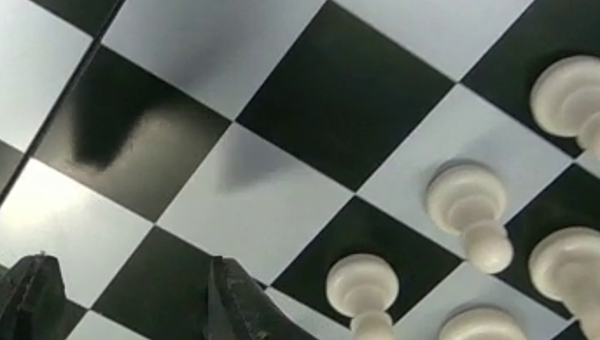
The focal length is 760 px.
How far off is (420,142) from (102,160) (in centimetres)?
6.7

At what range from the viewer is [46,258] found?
137mm

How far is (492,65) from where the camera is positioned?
0.156 m

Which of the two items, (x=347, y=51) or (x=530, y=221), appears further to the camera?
(x=530, y=221)

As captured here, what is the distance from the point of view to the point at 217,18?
146 mm

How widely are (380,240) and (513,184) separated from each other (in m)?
0.030

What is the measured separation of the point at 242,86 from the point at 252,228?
0.116 ft

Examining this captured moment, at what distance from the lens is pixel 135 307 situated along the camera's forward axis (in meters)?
0.183

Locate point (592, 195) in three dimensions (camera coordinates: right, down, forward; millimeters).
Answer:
(60, 5, 173)

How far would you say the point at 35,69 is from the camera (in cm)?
14.8

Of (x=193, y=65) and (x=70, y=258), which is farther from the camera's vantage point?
(x=70, y=258)

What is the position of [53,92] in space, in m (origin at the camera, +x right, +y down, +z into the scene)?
(-0.051, -0.016, 0.151)

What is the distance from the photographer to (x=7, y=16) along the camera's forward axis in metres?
0.142

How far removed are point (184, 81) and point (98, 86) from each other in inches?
0.69

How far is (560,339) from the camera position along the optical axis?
0.637 ft

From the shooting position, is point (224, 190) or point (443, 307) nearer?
point (224, 190)

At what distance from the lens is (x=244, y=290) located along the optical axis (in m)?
0.119

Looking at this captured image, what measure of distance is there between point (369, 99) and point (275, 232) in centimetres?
3.8

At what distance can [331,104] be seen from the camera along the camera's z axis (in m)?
0.158

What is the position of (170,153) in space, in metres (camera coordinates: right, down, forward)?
(-0.028, -0.004, 0.161)
